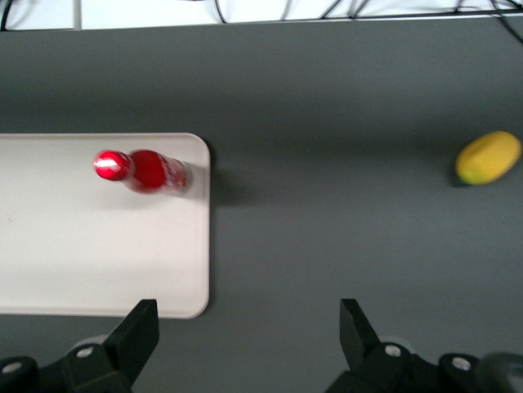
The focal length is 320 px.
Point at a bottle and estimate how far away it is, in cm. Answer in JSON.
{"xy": [145, 171], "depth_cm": 32.9}
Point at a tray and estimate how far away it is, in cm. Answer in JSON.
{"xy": [90, 246], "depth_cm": 46.9}
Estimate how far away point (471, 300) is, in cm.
44.8
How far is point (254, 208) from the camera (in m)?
0.462
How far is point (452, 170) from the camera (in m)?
0.453
